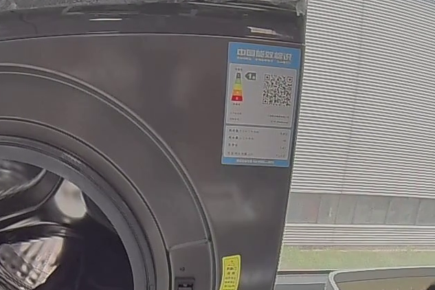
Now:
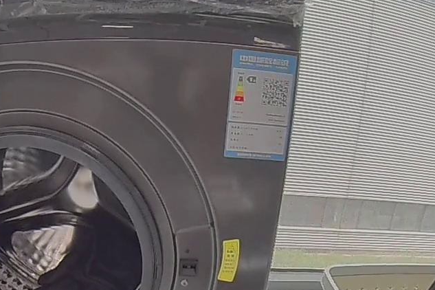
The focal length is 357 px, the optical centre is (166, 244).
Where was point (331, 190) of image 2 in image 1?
[325, 186]
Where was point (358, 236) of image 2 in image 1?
[358, 235]
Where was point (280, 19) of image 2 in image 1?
[280, 7]
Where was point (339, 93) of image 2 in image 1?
[336, 90]
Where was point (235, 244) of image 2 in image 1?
[236, 260]
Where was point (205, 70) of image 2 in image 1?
[198, 66]
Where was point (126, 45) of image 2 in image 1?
[107, 40]
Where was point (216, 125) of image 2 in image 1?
[212, 128]
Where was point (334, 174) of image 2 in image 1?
[327, 170]
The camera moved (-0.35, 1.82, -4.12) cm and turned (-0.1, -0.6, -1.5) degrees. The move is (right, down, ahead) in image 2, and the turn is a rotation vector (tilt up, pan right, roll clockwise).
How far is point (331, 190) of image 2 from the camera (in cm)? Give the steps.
Match in image 1: (325, 186)
Lens distortion: too large to triangulate
Depth by eye ≈ 119.0 cm
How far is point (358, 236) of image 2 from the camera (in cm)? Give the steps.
Match in image 1: (358, 235)
Lens distortion: too large to triangulate
Depth by eye ≈ 126.6 cm
